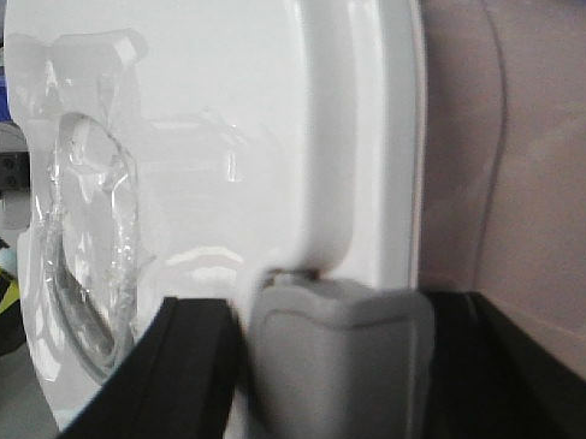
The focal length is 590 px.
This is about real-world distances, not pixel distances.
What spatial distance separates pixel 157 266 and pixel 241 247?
37 mm

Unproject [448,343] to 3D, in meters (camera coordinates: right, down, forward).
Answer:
(0.024, 0.019, 0.095)

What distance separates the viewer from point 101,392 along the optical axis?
0.08 m

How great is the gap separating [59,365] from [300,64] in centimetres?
18.5

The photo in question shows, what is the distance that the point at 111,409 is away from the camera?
0.08 metres

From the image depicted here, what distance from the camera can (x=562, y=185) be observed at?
12.9 cm

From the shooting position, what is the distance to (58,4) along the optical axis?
169mm

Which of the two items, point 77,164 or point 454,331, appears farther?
point 77,164

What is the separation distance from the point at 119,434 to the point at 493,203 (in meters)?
0.08

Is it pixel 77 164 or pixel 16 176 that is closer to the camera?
pixel 77 164

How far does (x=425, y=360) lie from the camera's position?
0.09 m

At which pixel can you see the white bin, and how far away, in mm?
(229, 61), 104 mm

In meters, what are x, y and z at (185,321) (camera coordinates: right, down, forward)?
(-0.017, 0.016, 0.098)

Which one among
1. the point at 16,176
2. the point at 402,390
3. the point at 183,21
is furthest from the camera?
the point at 16,176

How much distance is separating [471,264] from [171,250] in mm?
65

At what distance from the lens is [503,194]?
0.392 feet

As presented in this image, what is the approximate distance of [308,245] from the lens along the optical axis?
0.329ft

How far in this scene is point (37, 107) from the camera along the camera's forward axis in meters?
0.21
